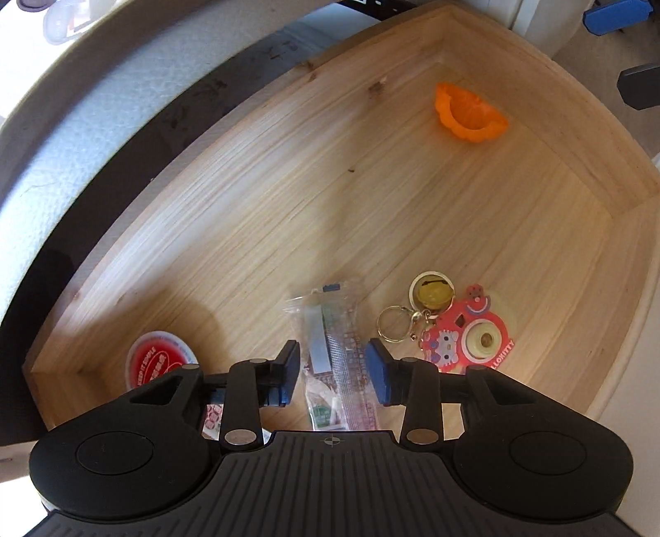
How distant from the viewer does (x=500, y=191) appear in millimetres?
186

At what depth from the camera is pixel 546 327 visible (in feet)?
0.53

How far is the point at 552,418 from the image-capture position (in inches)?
2.11

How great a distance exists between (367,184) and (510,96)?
14.3 centimetres

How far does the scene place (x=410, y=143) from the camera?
19.9 centimetres

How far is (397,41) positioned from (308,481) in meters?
0.24

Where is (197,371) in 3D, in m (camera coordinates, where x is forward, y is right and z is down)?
(0.087, -0.044, 0.033)

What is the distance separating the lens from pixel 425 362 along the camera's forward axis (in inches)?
3.85

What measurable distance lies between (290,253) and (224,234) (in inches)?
1.88

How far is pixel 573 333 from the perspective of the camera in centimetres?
15.8

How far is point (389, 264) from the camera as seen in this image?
18.6cm

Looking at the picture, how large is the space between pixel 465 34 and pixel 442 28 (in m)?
0.02

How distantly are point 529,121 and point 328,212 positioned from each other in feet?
0.59

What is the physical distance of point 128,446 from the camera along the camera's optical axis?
4.6 centimetres

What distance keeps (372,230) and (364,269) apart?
26 millimetres

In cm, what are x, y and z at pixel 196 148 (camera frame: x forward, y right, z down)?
(14.1, -7.3, -6.4)

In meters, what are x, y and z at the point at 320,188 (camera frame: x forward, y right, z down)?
(0.200, -0.009, -0.054)

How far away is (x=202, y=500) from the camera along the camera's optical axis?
37 millimetres
